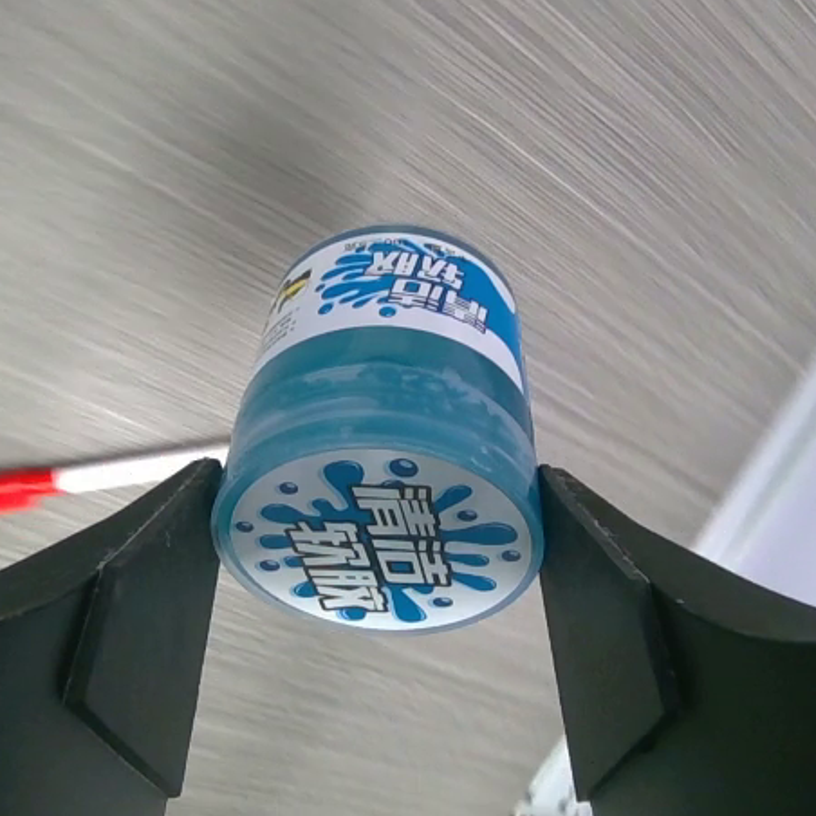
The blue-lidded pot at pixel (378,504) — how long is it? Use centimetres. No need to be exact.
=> 9 cm
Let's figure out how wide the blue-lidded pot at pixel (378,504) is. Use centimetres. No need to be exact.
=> 6 cm
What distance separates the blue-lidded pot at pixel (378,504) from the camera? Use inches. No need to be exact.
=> 5 in
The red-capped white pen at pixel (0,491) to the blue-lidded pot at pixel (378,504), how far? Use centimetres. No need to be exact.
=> 20 cm
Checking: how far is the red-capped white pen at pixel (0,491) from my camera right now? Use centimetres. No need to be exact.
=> 26 cm
